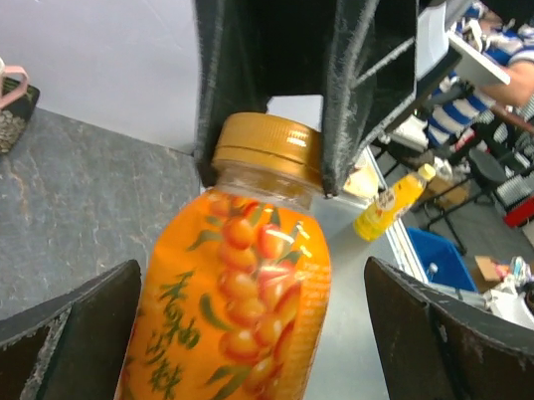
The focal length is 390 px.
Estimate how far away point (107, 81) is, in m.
0.73
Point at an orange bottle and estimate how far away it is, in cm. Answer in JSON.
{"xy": [235, 296], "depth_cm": 11.2}
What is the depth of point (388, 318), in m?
0.12
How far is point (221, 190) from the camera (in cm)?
13.2
